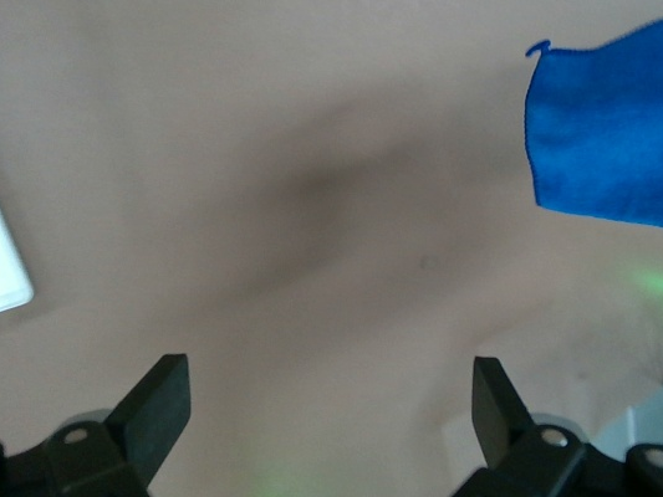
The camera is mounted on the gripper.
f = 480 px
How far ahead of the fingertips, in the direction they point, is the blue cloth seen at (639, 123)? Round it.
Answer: Roughly 6 inches ahead of the tips.
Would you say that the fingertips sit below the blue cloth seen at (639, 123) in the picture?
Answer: Yes.
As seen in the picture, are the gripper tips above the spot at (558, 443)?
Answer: Yes.
